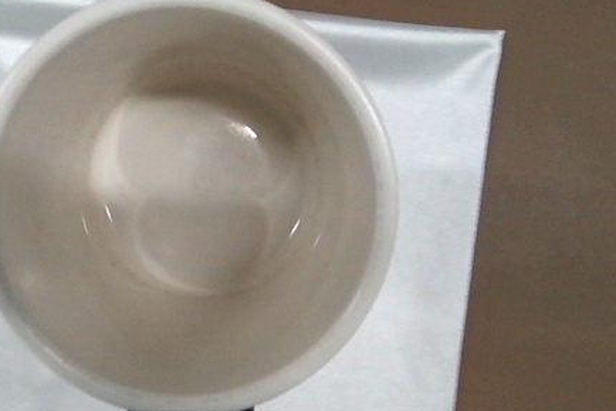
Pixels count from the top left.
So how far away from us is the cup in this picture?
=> 0.200 meters
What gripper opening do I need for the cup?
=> 0.098 meters
